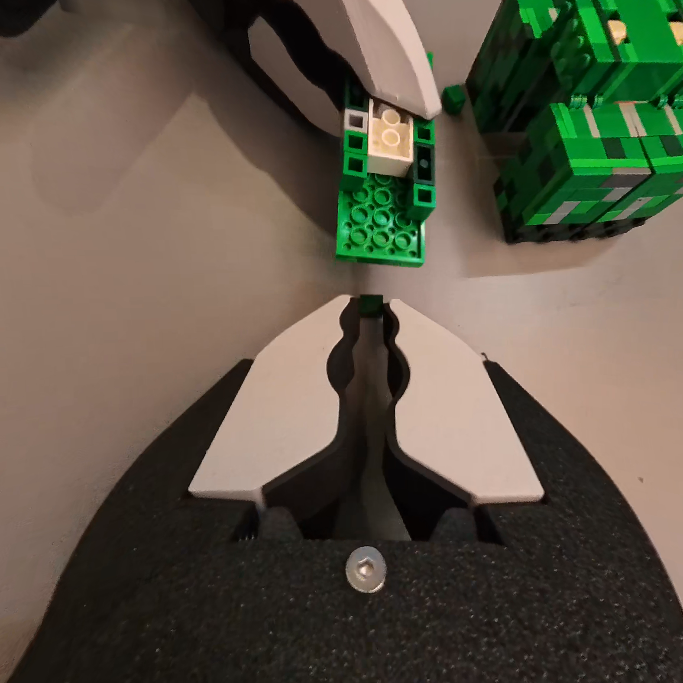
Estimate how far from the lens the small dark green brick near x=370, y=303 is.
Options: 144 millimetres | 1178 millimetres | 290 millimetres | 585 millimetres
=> 144 millimetres
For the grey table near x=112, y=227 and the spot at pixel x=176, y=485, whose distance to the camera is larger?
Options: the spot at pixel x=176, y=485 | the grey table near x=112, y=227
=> the grey table near x=112, y=227
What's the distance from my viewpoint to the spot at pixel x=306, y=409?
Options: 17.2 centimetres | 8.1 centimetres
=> 8.1 centimetres
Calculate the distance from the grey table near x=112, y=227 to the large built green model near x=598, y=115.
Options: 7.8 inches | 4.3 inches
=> 7.8 inches
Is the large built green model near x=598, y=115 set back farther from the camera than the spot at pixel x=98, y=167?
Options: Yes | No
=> No
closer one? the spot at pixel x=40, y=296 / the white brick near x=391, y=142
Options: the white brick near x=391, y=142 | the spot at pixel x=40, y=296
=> the white brick near x=391, y=142
